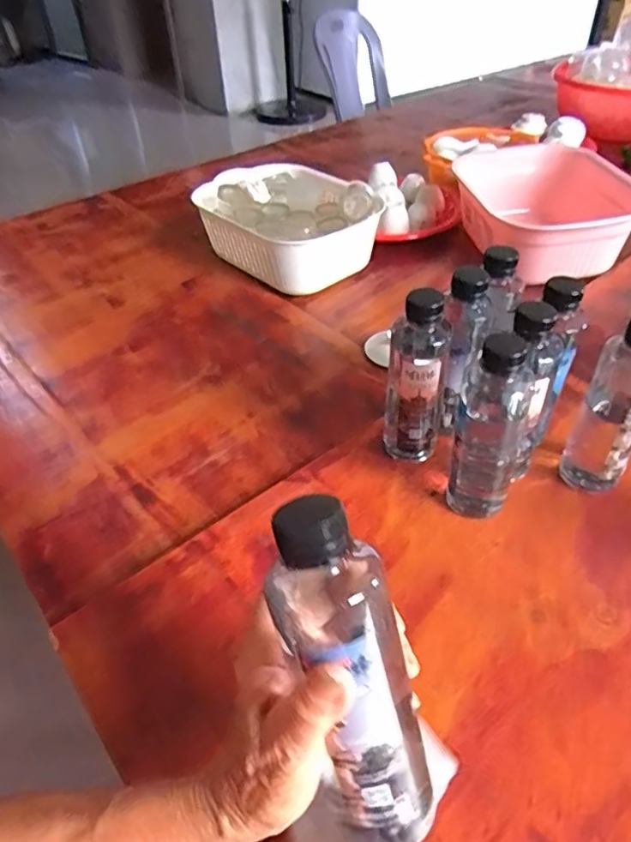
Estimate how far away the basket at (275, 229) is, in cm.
90.0
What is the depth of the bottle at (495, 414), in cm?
47.6
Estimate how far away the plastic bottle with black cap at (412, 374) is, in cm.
53.0
